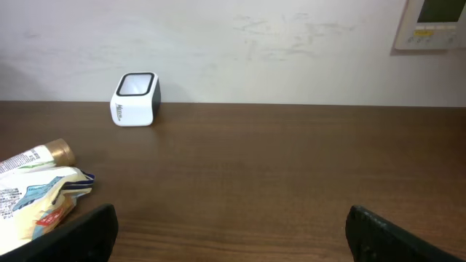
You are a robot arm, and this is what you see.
How far is the tube at x=36, y=156 from me, looking through this camera in cm? Reply in plain English. The tube at x=36, y=156 lies at roughly 35.7 centimetres from the camera.
gap between jaw tips and the pouch at x=40, y=198 in cm? Reply in plain English. Distance from the fingertips to the pouch at x=40, y=198: 26.0 centimetres.
Which way is the tube at x=36, y=156 from the gripper, left or right? Reply in plain English. Relative to the end effector, the tube at x=36, y=156 falls on the left.
